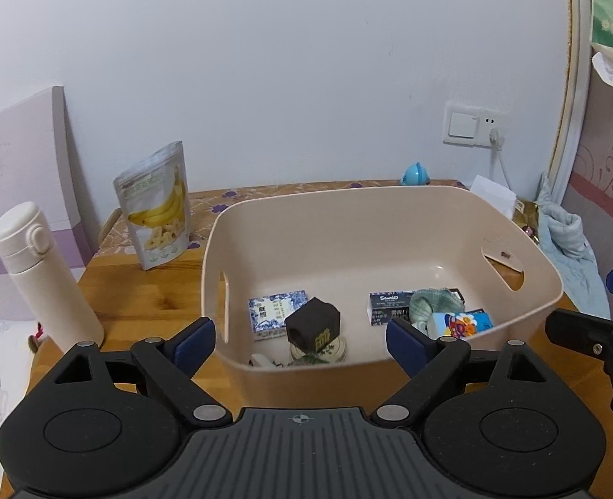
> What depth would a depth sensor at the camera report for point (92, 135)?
49.2 centimetres
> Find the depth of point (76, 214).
50.9 centimetres
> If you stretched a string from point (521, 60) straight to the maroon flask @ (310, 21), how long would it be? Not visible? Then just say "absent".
absent
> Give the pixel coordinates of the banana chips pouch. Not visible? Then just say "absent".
(154, 205)
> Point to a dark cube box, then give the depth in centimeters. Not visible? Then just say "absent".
(312, 327), 26.1 centimetres
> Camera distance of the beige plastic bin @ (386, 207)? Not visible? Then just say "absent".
33.7 centimetres
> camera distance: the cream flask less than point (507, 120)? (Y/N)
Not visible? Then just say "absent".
Y
